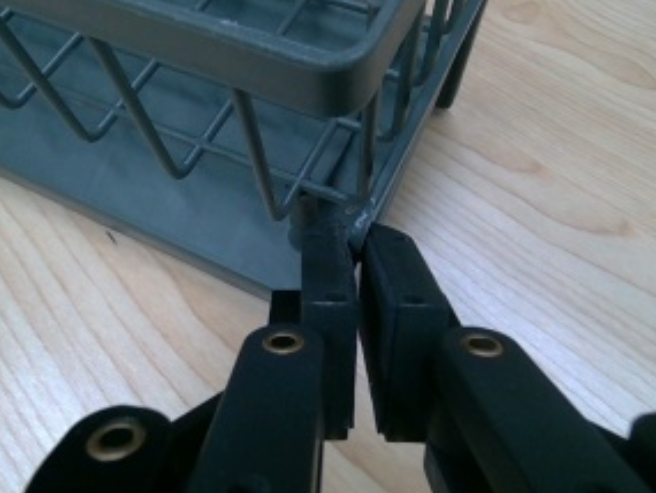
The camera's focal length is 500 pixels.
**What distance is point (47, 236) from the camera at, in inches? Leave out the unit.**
6.6

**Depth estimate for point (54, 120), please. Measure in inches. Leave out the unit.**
6.8

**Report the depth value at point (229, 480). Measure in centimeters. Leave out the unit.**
4.9

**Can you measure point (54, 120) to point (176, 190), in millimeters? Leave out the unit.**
57

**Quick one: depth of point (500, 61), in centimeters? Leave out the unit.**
19.3

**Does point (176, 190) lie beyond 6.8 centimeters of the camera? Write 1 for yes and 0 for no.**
1

